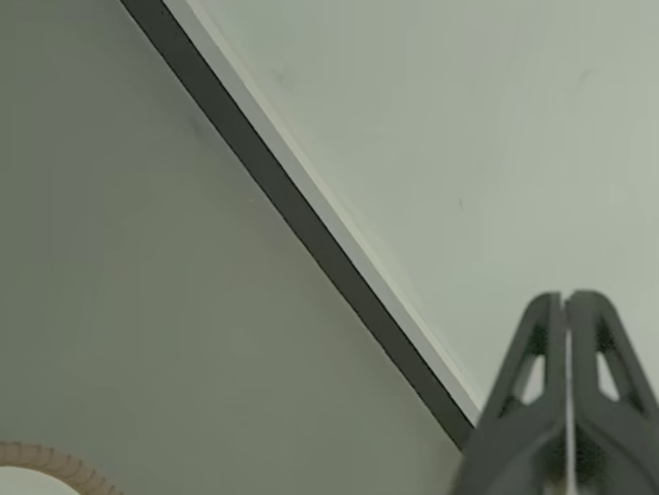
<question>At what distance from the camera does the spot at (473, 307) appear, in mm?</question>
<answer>~790 millimetres</answer>
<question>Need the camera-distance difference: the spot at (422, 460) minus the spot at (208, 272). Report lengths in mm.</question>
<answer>~132 millimetres</answer>
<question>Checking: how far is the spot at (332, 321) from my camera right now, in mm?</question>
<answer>~825 millimetres</answer>
